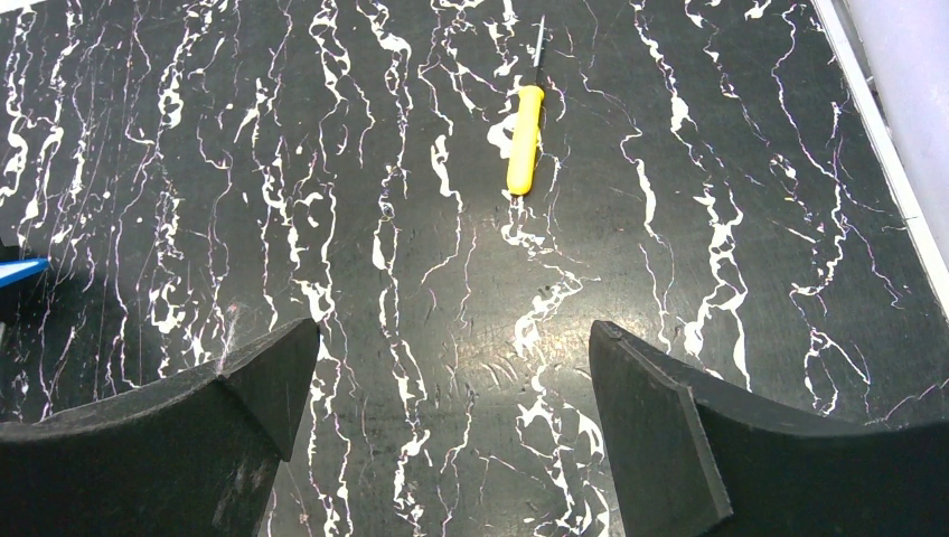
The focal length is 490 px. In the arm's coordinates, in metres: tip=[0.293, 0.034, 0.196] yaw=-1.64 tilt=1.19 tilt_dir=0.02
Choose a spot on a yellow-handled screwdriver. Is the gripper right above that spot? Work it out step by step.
Yellow-handled screwdriver: at (532, 94)
Going straight down, the gripper lands at: (521, 380)
Offset right in the picture ~ 0.019 m
Offset up in the picture ~ 0.203 m
Picture right, in the arm's axes = (cos(yaw), sin(yaw)) = (cos(-1.64), sin(-1.64)) = (-0.069, -0.998)
Picture up, in the arm's axes = (-sin(yaw), cos(yaw)) = (0.998, -0.069)
Move = offset right * picture right + offset up * picture up = 0.019 * (-0.069, -0.998) + 0.203 * (0.998, -0.069) = (0.201, -0.033) m
Goal = tip + move = (0.293, 0.034) + (0.201, -0.033) = (0.494, 0.001) m
Length of the move = sqrt(0.201**2 + (-0.033)**2) = 0.204 m
Lined up (within 0.02 m)? 0.204 >= 0.02, so no
